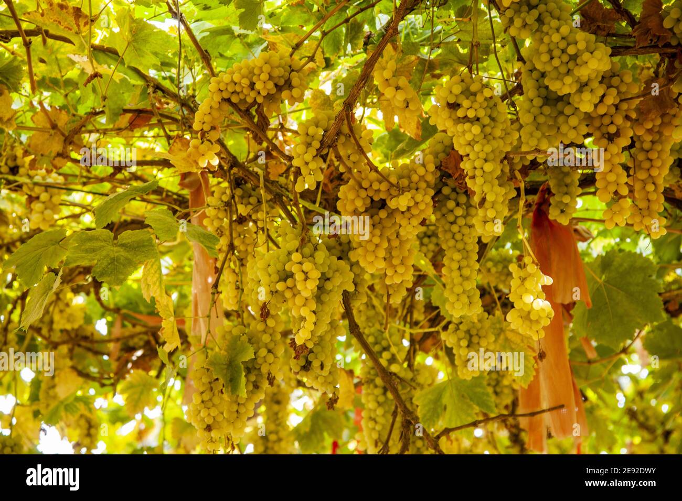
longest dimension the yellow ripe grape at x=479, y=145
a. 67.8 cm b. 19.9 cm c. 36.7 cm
b.
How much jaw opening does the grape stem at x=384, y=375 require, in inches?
0.5 in
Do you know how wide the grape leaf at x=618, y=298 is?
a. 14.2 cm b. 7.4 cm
a.
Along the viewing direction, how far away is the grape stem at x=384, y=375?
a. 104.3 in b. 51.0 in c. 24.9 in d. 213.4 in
b.
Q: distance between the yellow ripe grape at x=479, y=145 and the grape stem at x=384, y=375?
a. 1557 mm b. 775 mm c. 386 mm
c.
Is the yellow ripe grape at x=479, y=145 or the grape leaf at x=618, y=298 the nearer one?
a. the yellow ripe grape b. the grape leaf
a.
